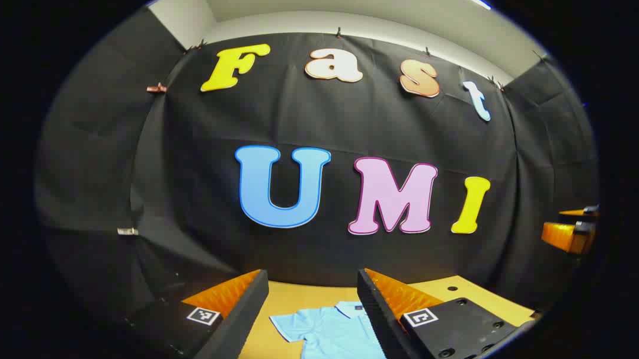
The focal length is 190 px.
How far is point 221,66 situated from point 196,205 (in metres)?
0.692

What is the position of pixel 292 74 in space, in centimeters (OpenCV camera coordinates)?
(-10.6, -46.9, 64.7)

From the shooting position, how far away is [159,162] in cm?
61.6

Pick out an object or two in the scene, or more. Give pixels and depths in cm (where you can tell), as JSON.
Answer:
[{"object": "shirt", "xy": [339, 349]}, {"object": "table", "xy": [304, 298], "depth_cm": 61.2}]

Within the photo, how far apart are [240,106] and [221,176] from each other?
1.009 ft

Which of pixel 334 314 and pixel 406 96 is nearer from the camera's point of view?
pixel 334 314

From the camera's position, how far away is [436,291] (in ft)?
1.933

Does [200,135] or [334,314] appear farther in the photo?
[200,135]

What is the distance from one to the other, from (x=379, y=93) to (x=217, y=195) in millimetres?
766

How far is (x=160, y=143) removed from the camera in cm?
61.8

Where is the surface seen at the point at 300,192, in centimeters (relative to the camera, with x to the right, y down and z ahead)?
(-6.3, 5.1, 64.7)

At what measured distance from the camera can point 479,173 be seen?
676 millimetres

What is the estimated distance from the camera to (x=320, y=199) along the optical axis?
65.4 centimetres

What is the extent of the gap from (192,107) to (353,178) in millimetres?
738

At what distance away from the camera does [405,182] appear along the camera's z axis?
0.663m

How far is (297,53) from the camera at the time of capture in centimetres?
64.7

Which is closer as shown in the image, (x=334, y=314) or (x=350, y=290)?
(x=334, y=314)

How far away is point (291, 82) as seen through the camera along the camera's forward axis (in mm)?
648
